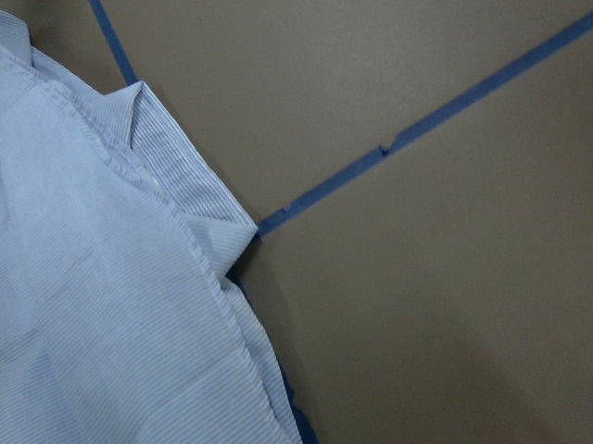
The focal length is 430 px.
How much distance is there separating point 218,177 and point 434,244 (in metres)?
0.150

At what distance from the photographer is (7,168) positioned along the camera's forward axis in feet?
1.030

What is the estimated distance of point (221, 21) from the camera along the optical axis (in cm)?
34.1

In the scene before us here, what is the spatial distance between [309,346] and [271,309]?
3.2 centimetres

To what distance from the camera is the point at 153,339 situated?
0.783 ft

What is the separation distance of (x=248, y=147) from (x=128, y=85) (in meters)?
0.131

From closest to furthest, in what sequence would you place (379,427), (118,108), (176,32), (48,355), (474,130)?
1. (379,427)
2. (474,130)
3. (48,355)
4. (118,108)
5. (176,32)

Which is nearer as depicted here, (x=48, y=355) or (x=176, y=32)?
(x=48, y=355)

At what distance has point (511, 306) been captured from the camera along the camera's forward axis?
0.739 feet

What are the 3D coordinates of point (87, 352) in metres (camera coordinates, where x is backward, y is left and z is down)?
(-0.252, 0.124, 0.078)

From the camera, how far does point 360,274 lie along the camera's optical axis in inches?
9.90

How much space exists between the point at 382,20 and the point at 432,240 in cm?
16.1

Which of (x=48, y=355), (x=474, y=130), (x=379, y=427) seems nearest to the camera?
(x=379, y=427)

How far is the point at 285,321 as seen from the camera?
0.841ft

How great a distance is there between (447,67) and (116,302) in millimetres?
250

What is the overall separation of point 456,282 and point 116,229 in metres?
0.207

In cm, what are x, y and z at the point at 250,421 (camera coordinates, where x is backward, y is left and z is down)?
(-21.9, 2.4, 10.3)

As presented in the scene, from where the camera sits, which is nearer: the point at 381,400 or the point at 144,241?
the point at 381,400

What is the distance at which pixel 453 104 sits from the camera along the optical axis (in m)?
0.265

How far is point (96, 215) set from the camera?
0.277m

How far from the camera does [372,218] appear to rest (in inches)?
10.20

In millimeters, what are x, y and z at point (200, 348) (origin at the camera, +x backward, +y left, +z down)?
(-233, 53, 70)

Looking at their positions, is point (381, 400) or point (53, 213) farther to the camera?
point (53, 213)
